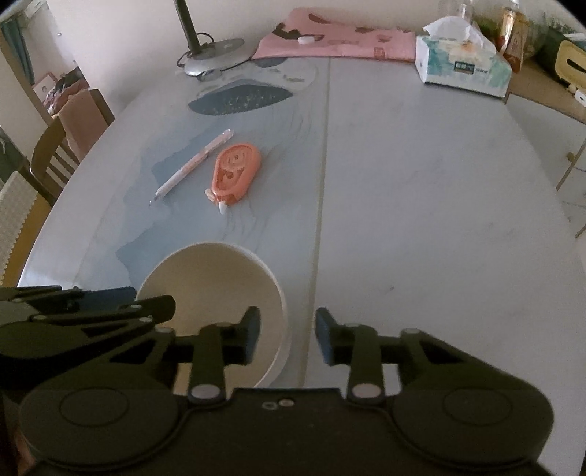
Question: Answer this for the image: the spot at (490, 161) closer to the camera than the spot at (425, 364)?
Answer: no

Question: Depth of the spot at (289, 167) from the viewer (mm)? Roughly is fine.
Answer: approximately 291 mm

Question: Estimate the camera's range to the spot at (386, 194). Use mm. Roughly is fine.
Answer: approximately 254 mm

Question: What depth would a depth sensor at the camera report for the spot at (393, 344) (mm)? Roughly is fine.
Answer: approximately 84 mm

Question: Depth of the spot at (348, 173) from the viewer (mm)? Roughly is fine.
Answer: approximately 274 mm

